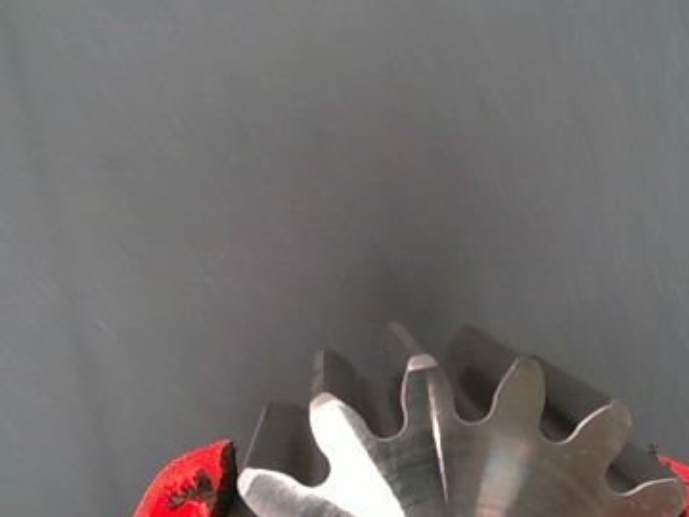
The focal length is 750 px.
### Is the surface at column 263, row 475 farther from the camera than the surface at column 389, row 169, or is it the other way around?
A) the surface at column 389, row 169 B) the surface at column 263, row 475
A) the surface at column 389, row 169

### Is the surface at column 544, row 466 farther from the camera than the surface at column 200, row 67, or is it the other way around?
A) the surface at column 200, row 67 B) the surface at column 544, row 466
A) the surface at column 200, row 67

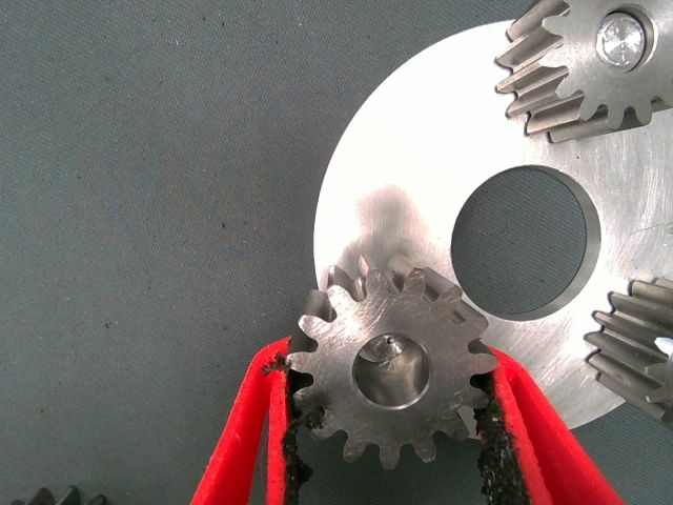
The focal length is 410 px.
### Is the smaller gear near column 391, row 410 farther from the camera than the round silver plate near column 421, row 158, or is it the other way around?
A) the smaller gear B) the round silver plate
B) the round silver plate

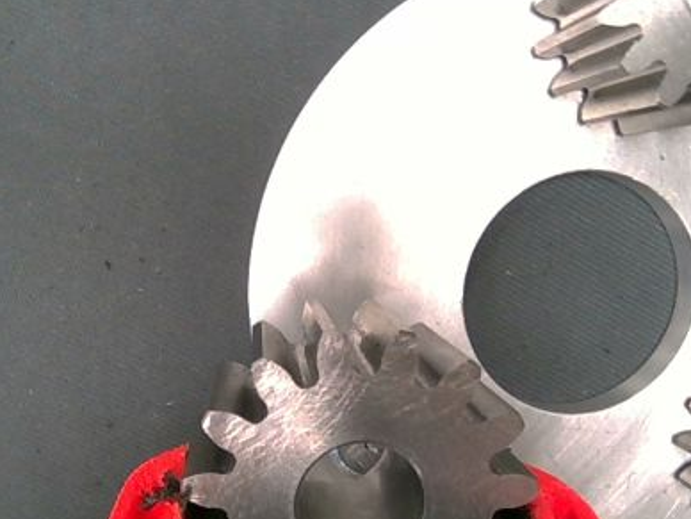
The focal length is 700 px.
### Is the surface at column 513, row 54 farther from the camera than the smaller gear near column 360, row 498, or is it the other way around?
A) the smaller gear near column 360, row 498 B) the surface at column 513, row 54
B) the surface at column 513, row 54

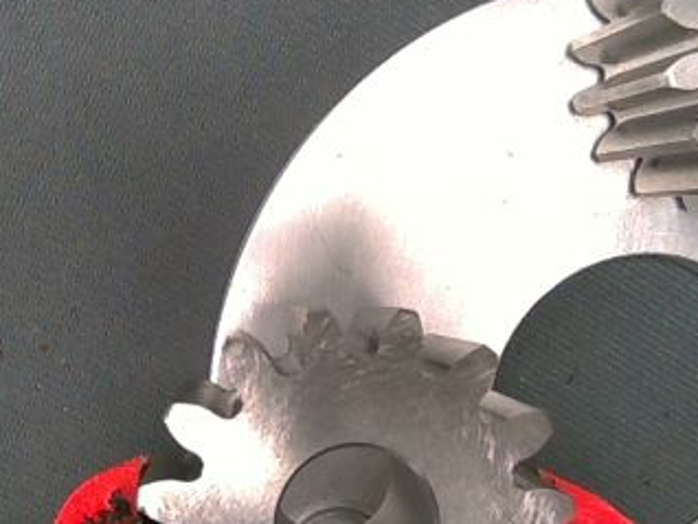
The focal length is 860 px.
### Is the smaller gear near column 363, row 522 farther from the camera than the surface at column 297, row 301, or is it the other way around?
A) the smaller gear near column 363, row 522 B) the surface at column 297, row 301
B) the surface at column 297, row 301

